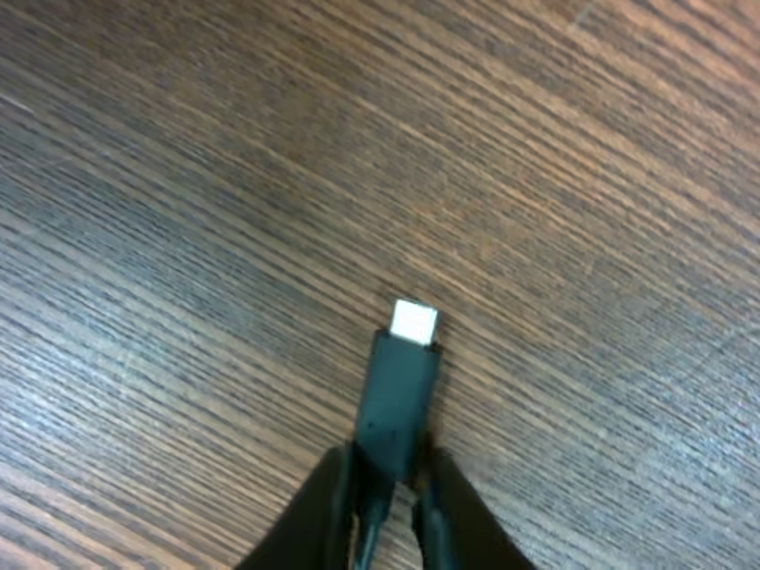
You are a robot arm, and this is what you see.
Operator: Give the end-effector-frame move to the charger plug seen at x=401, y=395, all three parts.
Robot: right 3 millimeters, up 16 millimeters, forward 2 millimeters
